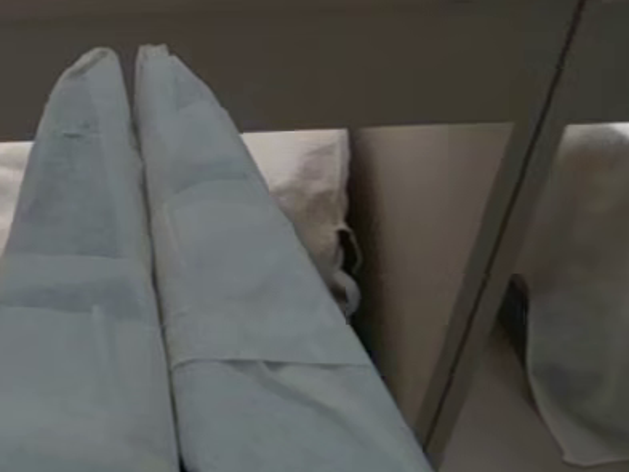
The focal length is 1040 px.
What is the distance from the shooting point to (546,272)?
1.025m

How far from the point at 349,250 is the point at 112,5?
16.84 inches

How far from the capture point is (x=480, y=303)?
78.0 centimetres

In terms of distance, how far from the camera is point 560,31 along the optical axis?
61.8 centimetres

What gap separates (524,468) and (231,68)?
54.2 cm

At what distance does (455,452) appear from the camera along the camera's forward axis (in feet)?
3.197

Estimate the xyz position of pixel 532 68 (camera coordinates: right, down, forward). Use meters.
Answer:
(0.117, -0.096, 0.632)

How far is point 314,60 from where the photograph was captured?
1.912ft

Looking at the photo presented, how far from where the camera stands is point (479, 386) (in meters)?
1.026

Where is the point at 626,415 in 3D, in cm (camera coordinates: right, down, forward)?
(25.1, 14.8, 99.7)

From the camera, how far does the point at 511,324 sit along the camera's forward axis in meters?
1.069

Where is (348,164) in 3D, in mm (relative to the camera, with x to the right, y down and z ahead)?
(23, -61, 903)

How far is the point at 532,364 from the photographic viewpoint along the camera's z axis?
1.021 m

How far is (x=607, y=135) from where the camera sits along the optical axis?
0.921m
